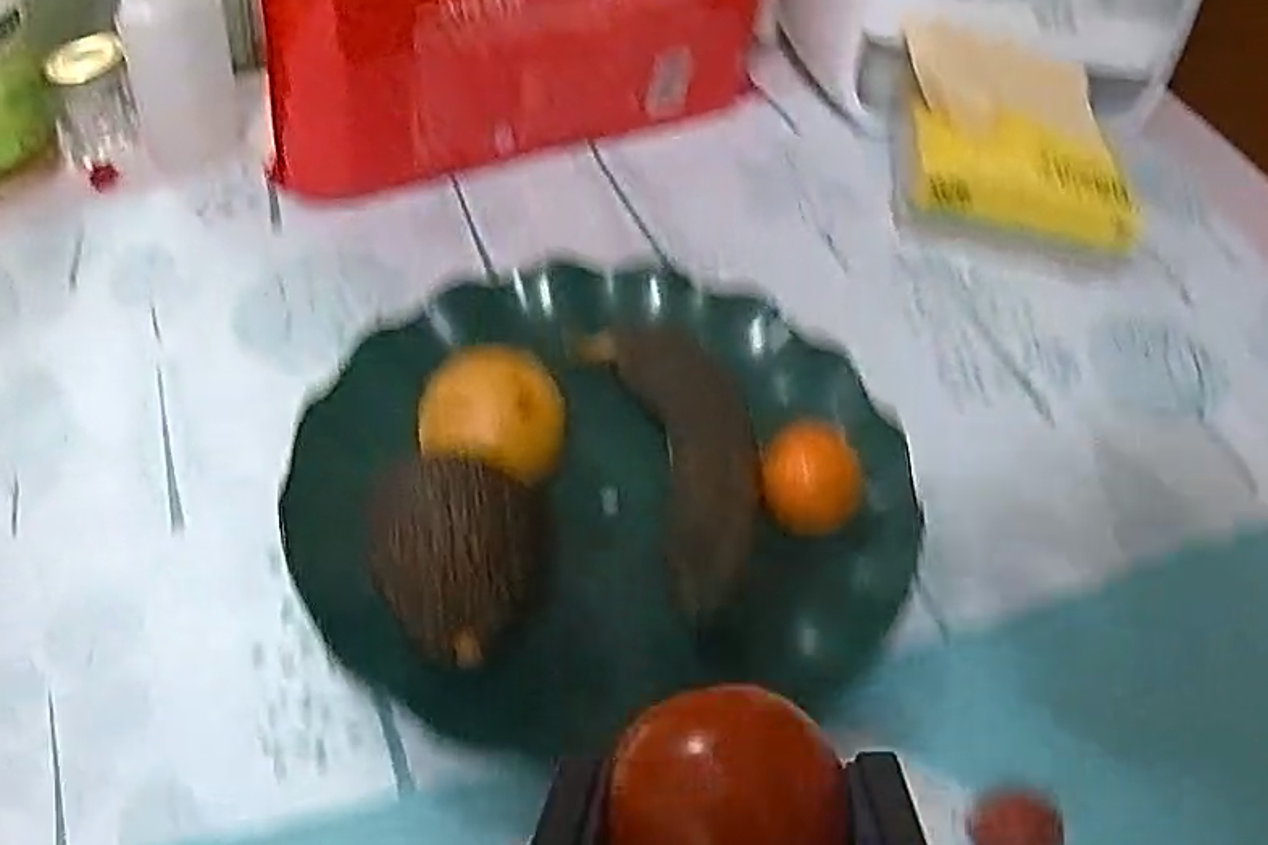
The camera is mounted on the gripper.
(1) To push the rough brown avocado away from the red tomato seen at <726, 834>, which side of the rough brown avocado does my hand go on, right or left, from the camera's view?
Solution: right
(2) From the camera's view, to catch the dark elongated fruit seen at <702, 476> before it topples sideways into the yellow-orange citrus, put the support on its right or left side?
Solution: left
(3) In the camera image, which way should you move to go from the rough brown avocado toward the red tomato seen at <726, 834>, right or left?
Solution: right
(4) If the dark green scalloped plate seen at <847, 605> were dragged vertically to the bottom of the photo, would the bottom-left quarter contain it?
Solution: no
(5) If the camera swivels sideways, in which direction, left or right, does the dark green scalloped plate seen at <847, 605> get centred before it is lost?
Solution: right
(6) If you pan a magnifier upward starting at the photo's bottom edge, which of the rough brown avocado or the red tomato seen at <726, 834> does it pass over first?
Solution: the red tomato
